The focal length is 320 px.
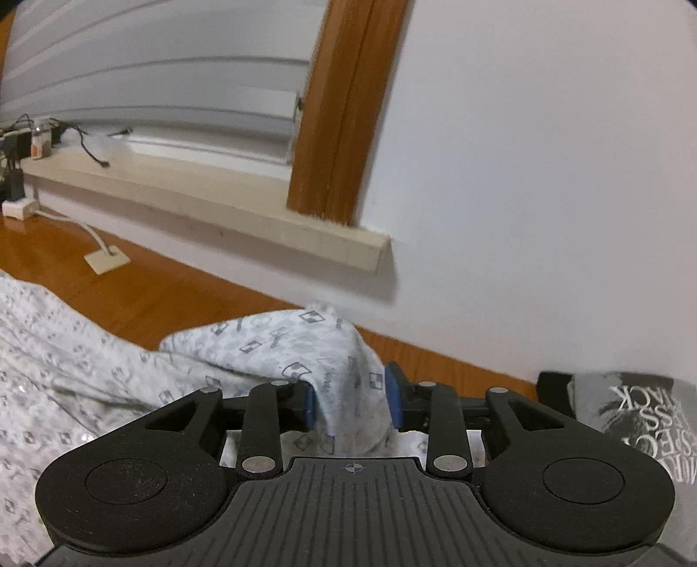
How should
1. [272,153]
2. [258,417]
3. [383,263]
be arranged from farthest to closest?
1. [272,153]
2. [383,263]
3. [258,417]

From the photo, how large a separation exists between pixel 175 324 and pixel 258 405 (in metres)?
0.272

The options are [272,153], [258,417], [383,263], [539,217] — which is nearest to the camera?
[258,417]

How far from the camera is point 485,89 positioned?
23.6cm

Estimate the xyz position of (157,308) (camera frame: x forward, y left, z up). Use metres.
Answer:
(0.313, 0.220, -0.016)

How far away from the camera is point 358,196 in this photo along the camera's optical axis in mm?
309

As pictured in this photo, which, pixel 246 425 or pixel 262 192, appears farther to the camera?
pixel 262 192

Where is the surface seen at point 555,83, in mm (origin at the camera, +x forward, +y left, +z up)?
(214, -184, 194)

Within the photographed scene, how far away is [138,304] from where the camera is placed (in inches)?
12.15

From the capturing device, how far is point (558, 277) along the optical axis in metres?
0.294

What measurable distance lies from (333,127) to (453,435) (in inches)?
11.05

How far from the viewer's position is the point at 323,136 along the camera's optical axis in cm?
28.1

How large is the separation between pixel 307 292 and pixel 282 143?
199mm

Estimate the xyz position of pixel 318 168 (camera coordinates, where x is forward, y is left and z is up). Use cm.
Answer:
(29.5, 3.6, 11.9)

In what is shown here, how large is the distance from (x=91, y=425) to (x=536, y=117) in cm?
44.8

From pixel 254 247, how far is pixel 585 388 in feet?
1.394

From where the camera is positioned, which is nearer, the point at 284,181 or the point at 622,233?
the point at 622,233

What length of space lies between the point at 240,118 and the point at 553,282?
43.0cm

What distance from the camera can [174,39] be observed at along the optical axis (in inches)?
12.99

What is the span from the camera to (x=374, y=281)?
1.141 feet

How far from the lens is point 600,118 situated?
0.701ft

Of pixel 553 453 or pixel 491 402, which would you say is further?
pixel 491 402

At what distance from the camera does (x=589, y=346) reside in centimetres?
31.6
